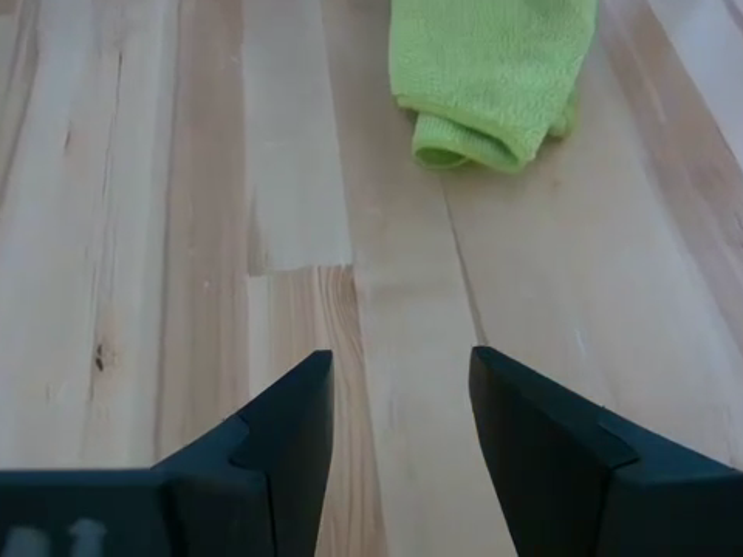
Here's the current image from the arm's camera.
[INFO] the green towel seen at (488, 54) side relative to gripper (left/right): right
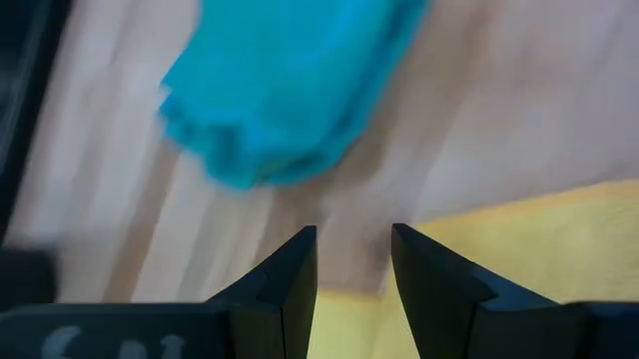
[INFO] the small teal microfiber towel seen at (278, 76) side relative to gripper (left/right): left
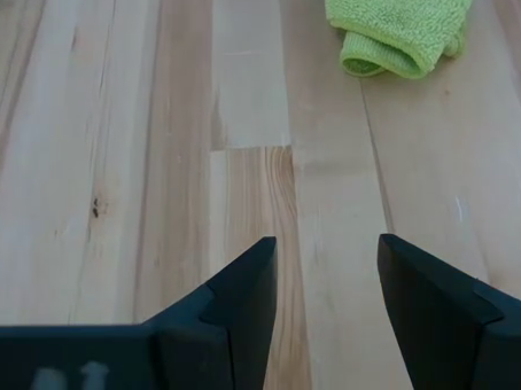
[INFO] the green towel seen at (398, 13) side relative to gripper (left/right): right
